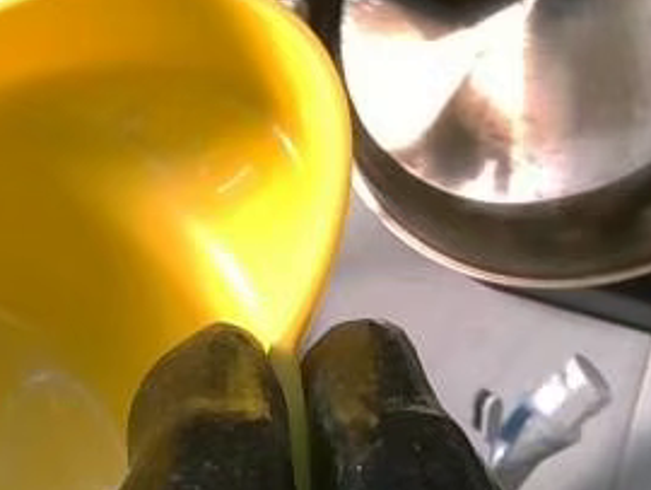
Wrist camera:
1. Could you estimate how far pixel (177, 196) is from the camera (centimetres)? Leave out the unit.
13
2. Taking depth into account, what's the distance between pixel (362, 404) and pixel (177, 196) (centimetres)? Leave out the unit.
6
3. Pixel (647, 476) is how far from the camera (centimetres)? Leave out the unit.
56
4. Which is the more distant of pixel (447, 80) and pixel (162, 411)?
pixel (447, 80)
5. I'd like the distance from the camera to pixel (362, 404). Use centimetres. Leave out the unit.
8
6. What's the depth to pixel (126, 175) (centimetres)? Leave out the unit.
13
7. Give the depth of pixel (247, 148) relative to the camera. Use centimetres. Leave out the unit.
13
